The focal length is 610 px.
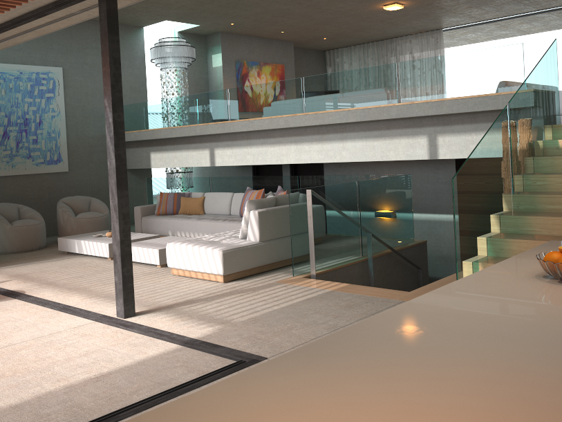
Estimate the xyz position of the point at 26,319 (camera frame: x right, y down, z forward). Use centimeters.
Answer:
(-238, 101, 576)

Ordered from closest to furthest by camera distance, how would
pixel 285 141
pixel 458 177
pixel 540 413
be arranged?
1. pixel 540 413
2. pixel 458 177
3. pixel 285 141

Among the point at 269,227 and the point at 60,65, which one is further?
the point at 60,65

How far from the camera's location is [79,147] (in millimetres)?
12119

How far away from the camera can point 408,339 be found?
174 cm

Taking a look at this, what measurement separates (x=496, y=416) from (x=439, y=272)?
9.18m

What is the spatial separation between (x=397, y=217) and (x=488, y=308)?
670 centimetres

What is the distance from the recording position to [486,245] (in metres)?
5.78

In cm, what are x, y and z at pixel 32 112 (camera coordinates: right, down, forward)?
(-470, -186, 1132)

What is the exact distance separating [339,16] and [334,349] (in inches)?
494

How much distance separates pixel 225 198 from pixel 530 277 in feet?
26.5

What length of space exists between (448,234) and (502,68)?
11.1ft

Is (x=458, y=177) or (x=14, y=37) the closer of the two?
(x=458, y=177)

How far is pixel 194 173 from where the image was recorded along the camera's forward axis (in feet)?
45.8

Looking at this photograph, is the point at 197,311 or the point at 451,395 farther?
the point at 197,311

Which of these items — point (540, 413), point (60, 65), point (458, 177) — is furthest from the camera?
point (60, 65)

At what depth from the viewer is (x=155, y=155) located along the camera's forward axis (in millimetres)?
12138

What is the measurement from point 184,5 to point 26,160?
13.7ft

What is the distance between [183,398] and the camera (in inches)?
55.2

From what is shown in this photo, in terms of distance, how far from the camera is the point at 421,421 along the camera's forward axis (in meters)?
1.24

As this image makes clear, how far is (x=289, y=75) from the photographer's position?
16.1 meters

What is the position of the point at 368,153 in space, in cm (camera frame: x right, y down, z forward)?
(126, -84, 880)

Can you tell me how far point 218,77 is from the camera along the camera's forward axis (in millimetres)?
14367
